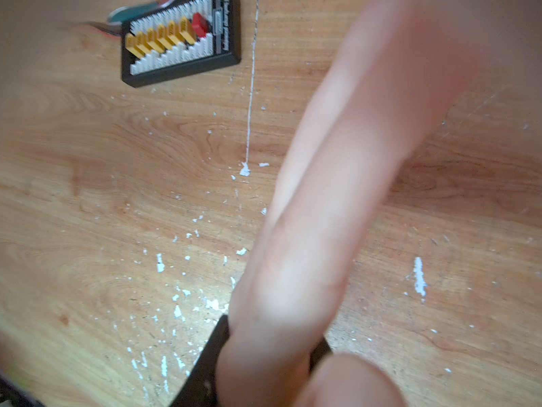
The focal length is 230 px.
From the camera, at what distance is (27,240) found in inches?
12.94

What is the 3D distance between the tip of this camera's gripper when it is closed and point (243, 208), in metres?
0.143

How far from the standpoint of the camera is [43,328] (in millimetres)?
315

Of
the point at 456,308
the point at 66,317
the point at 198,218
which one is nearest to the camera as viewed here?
the point at 456,308

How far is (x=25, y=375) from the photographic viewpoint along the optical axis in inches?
12.72

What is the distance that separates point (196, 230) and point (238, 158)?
86 mm

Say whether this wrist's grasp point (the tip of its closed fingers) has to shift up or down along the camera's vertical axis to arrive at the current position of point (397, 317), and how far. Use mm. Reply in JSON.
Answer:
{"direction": "down", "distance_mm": 37}

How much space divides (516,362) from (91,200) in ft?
1.440

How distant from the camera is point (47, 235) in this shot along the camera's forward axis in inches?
12.46

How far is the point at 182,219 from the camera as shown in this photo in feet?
0.823

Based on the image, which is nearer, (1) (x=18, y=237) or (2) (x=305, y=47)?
(2) (x=305, y=47)

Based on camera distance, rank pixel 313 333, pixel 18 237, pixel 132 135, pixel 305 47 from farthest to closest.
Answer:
1. pixel 18 237
2. pixel 132 135
3. pixel 305 47
4. pixel 313 333

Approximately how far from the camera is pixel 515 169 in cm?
16.7

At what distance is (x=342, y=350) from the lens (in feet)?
0.657

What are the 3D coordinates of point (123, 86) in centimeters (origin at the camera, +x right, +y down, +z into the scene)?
(-18.6, -13.8, 28.0)

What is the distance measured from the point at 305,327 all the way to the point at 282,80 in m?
0.211

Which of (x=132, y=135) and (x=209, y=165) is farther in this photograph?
(x=132, y=135)

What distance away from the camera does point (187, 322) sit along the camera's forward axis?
24.6 centimetres

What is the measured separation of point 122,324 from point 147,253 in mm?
90

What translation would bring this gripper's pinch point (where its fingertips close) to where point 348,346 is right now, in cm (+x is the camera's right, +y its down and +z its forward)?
(6.7, 6.5, 10.3)

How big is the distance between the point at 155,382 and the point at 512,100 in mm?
410

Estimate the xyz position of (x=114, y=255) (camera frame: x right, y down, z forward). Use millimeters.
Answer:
(-194, 59, 279)

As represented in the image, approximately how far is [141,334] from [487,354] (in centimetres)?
32.5

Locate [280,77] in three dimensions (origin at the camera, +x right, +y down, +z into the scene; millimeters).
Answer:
(9, -115, 220)

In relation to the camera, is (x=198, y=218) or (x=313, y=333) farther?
(x=198, y=218)

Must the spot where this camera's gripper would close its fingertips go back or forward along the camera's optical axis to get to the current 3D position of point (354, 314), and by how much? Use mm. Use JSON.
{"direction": "forward", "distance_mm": 101}

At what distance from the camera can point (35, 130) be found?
32.9 cm
